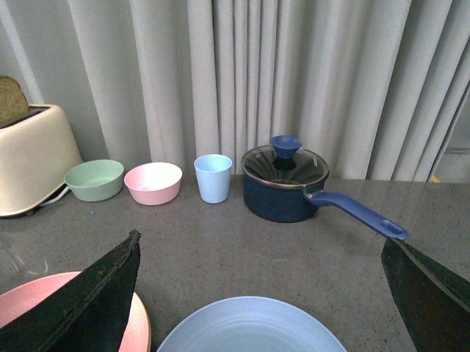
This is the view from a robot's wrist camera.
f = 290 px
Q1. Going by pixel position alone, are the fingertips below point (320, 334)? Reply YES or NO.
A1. NO

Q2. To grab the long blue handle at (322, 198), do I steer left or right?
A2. Right

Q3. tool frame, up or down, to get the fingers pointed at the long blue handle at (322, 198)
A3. Down

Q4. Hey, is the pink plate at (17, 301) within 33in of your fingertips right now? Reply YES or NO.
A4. YES

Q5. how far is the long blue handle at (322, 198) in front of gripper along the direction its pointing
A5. 334mm

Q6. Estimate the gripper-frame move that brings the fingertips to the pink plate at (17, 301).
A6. 287mm to the left, 250mm down, 165mm forward

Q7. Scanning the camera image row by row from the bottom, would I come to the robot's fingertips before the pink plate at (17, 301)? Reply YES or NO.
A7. NO

